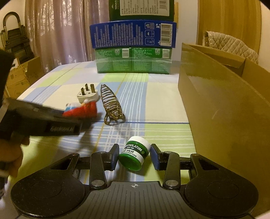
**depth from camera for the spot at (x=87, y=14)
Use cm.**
93

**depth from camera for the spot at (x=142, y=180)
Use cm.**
14

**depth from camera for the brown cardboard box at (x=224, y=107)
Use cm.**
10

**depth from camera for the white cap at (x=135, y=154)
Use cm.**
12

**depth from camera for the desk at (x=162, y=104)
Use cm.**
27

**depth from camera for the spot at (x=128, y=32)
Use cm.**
33

